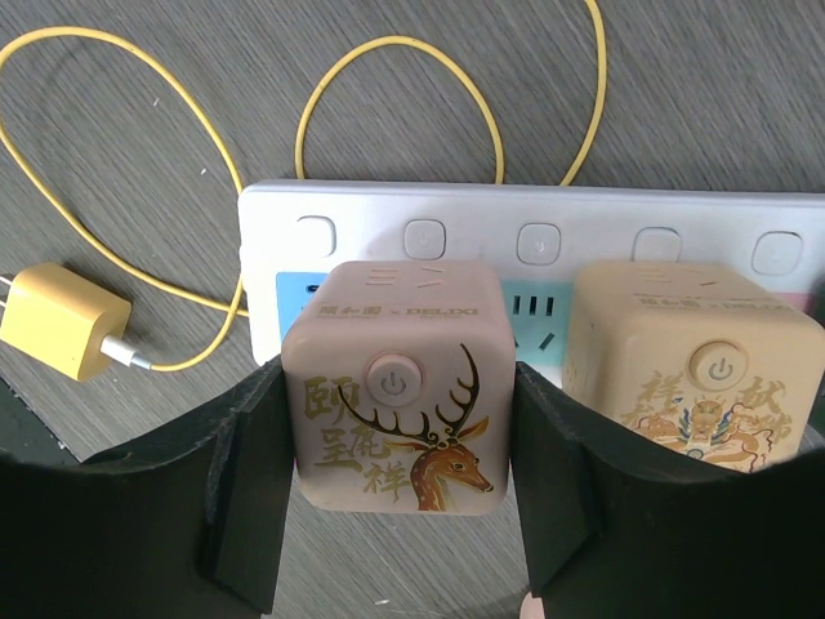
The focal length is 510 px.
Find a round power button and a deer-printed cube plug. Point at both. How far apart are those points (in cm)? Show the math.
Round power button: at (393, 377), depth: about 11.9 cm
Deer-printed cube plug: at (400, 351), depth: about 11.9 cm
Difference across the image: about 0.6 cm
Depth difference = 11.9 - 11.9 = 0.0 cm
Total distance = sqrt(difference across the image^2 + depth difference^2) = sqrt(0.6^2 + 0.0^2) = 0.6 cm
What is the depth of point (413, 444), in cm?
12.6
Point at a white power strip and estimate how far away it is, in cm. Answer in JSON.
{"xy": [536, 235], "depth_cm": 18.3}
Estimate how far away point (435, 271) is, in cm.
15.8
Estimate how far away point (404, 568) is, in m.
0.279
